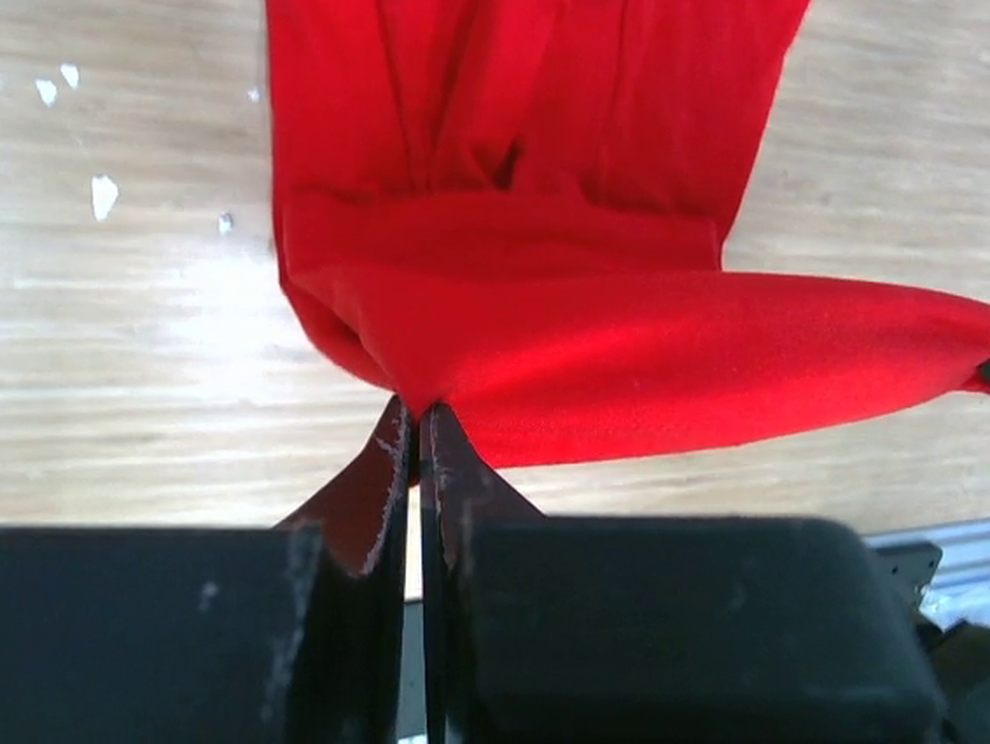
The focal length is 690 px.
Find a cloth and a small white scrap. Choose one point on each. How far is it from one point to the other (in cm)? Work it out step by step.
Cloth: pixel (522, 91), depth ≈ 28.1 cm
Small white scrap: pixel (105, 191), depth ≈ 26.6 cm
Gap in the image plane ≈ 17.0 cm
Depth gap = 28.1 - 26.6 = 1.5 cm
Distance = √(gap in the image plane² + depth gap²) = √(17.0² + 1.5²) = 17.1 cm
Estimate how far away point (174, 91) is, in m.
0.261
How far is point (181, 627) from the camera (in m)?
0.031
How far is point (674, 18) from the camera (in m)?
0.304
